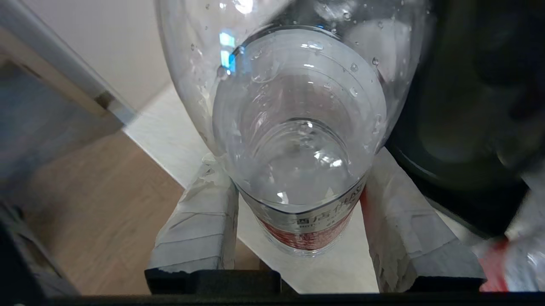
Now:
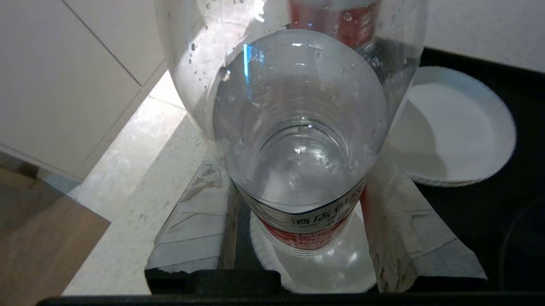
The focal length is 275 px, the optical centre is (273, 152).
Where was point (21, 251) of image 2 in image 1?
[88, 162]
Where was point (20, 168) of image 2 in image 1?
[98, 97]
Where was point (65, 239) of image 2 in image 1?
[121, 159]
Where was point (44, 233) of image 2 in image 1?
[106, 152]
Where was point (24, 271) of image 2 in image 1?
[88, 177]
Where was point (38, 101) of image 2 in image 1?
[123, 43]
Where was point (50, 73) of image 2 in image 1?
[136, 22]
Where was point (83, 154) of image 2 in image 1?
[146, 95]
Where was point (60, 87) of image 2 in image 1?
[140, 35]
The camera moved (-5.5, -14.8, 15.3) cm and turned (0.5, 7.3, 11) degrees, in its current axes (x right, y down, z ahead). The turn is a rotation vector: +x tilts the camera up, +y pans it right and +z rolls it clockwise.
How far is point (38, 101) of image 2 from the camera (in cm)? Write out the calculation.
Match in image 1: (123, 43)
Lens distortion: small
Without the rotation = (123, 43) rotated by (-0.5, -7.3, -11) degrees = (54, 73)
Parallax in y = 73 - 101 = -28 px
Pixels from centre = 73 - 152 = -79 px
Depth = (focal length * move down - pixels from centre * move ahead) / parallax = (275 * (-14.8) - (-79) * 15.3) / (-28) = (-4070 - (-1208.7)) / (-28) = -2861.3 / (-28) = 102.2 cm
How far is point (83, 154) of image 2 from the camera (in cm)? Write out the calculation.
Match in image 1: (146, 95)
Lens distortion: small
Without the rotation = (146, 95) rotated by (-0.5, -7.3, -11) degrees = (92, 124)
Parallax in y = 124 - 154 = -30 px
Pixels from centre = 124 - 152 = -28 px
Depth = (focal length * move down - pixels from centre * move ahead) / parallax = (275 * (-14.8) - (-28) * 15.3) / (-30) = (-4070 - (-428.4)) / (-30) = -3641.6 / (-30) = 121.4 cm
